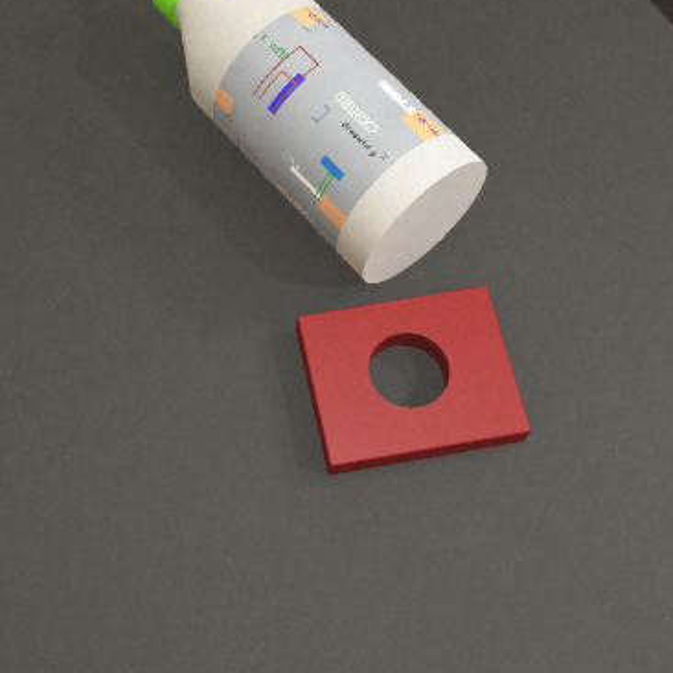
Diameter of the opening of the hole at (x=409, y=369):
0.030 m
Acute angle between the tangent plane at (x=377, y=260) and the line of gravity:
1 deg
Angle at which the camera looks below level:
65 deg
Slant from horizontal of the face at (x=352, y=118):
12 deg
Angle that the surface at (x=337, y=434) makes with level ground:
0 deg
